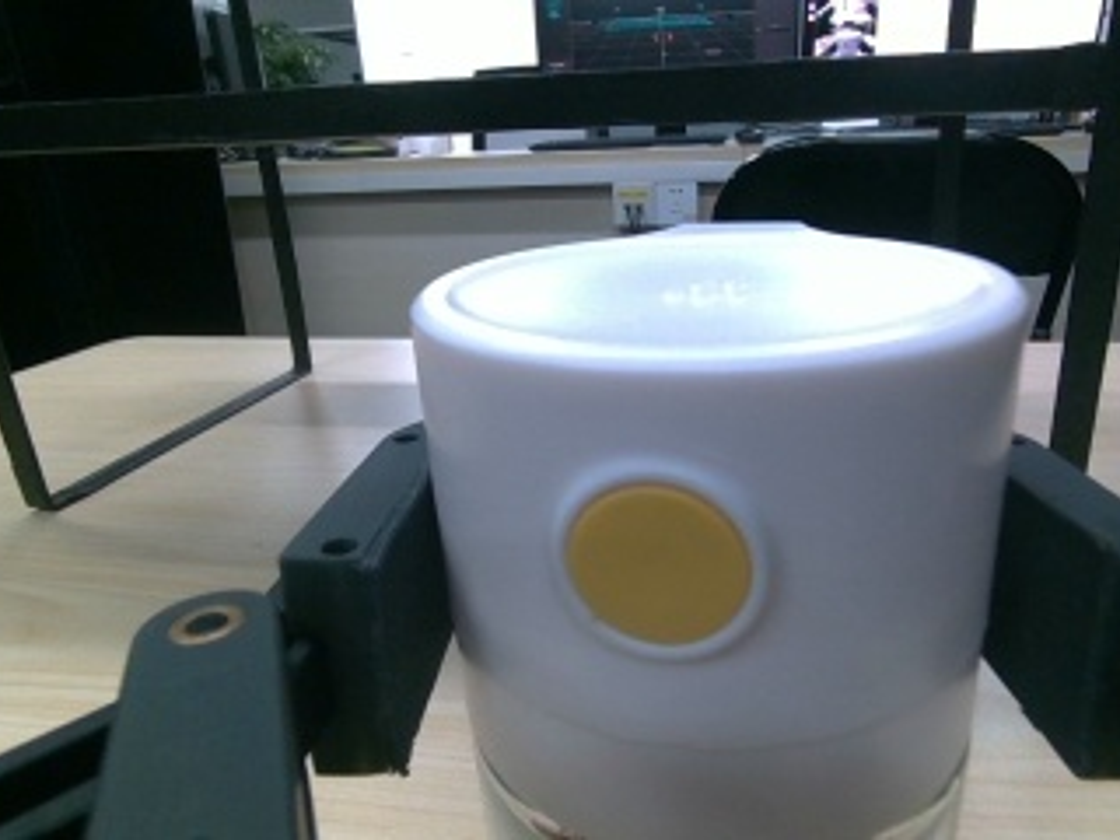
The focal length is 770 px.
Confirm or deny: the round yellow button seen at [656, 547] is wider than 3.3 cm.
no
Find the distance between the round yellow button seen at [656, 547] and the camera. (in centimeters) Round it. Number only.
6
